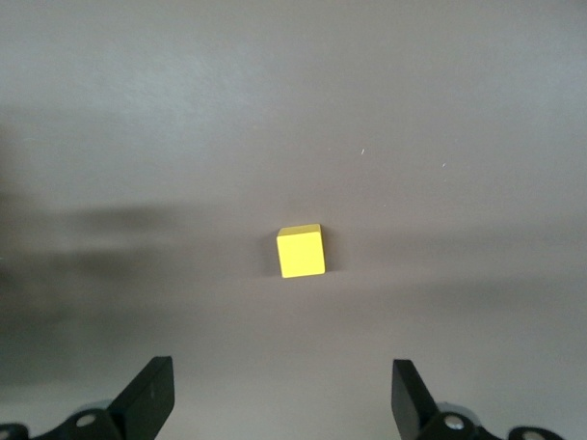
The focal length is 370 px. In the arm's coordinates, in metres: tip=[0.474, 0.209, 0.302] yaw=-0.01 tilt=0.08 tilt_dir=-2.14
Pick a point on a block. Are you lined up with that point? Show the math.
Block: at (301, 251)
Going straight down, the gripper lands at: (308, 243)
Gap right in the picture ≈ -0.009 m
Gap up in the picture ≈ -0.008 m
Picture right, in the arm's axes = (cos(yaw), sin(yaw)) = (cos(-0.01), sin(-0.01)) = (1.000, -0.010)
Picture up, in the arm's axes = (-sin(yaw), cos(yaw)) = (0.010, 1.000)
Move = gap right · picture right + gap up · picture up = -0.009 · (1.000, -0.010) + (-0.008) · (0.010, 1.000) = (-0.009, -0.008) m
New position = tip + move = (0.474, 0.209) + (-0.009, -0.008) = (0.465, 0.201) m
Length of the move = √((-0.009)² + (-0.008)²) = 0.012 m
Lined up (within 0.02 m)? 0.012 < 0.02, so yes
